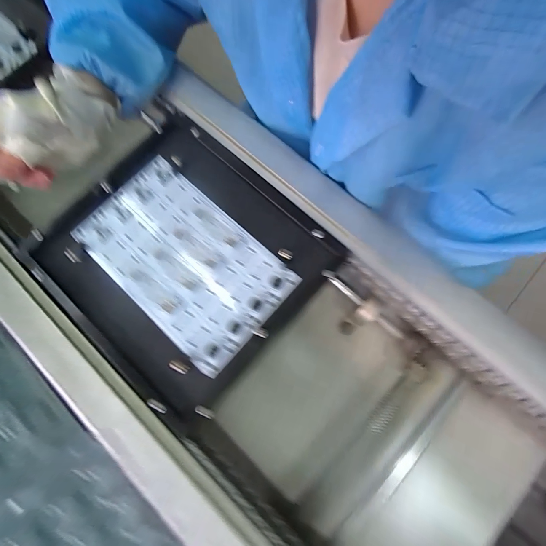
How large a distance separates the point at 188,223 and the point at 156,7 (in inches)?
9.32

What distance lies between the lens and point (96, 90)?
0.988 ft

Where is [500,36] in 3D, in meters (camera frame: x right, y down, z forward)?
(0.094, -0.097, 0.117)

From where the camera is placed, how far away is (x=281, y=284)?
290 millimetres

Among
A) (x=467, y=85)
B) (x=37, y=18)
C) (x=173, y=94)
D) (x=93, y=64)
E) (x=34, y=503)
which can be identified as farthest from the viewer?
(x=37, y=18)

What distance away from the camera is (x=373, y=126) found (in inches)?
7.93

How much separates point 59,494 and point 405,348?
366 mm

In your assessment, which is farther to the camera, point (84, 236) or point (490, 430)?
point (490, 430)

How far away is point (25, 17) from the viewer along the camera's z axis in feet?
1.23

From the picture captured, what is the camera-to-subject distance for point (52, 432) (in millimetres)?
247

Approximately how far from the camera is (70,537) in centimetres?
22.5

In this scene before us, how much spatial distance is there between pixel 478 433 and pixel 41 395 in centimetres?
49.3

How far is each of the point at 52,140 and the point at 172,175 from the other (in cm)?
11.4

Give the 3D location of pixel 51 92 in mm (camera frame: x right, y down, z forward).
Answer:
(-210, -171, 272)

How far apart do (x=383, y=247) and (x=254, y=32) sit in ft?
0.72

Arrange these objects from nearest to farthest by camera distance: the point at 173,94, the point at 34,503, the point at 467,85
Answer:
the point at 467,85 < the point at 34,503 < the point at 173,94

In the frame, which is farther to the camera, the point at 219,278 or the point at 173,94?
the point at 173,94

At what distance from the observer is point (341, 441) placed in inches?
13.29

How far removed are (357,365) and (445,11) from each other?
0.33 meters

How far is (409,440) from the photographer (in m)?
0.32

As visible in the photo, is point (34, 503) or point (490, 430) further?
point (490, 430)

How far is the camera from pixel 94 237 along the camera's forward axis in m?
0.30

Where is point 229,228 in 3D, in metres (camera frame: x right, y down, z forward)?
(-0.046, -0.047, 0.303)
